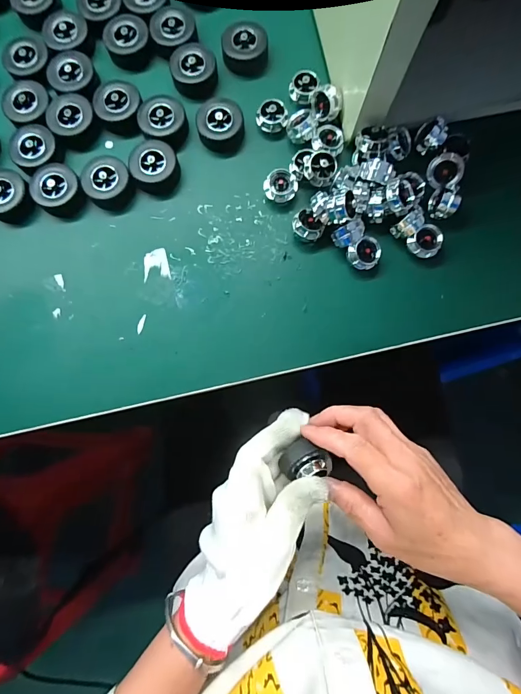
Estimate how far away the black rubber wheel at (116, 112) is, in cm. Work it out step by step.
Edges: (117, 81), (117, 134)
Physical size: about 4.5 cm
Size in the image = 134 - 81 = 53 px
Focal length: about 360 px
Depth = focal length * physical size / size in the image = 360 * 4.5 / 53 = 30.6 cm
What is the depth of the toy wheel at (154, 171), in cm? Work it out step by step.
Edges: (154, 139), (154, 195)
Physical size: about 4.5 cm
Size in the image = 195 - 139 = 56 px
Depth = focal length * physical size / size in the image = 360 * 4.5 / 56 = 28.9 cm
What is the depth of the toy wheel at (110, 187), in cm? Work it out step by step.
Edges: (107, 156), (107, 210)
Physical size: about 4.4 cm
Size in the image = 210 - 156 = 54 px
Depth = focal length * physical size / size in the image = 360 * 4.4 / 54 = 29.3 cm
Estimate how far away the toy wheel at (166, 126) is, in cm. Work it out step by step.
Edges: (173, 98), (174, 149)
Physical size: about 4.2 cm
Size in the image = sqrt((174 - 173)^2 + (149 - 98)^2) = 51 px
Depth = focal length * physical size / size in the image = 360 * 4.2 / 51 = 29.6 cm
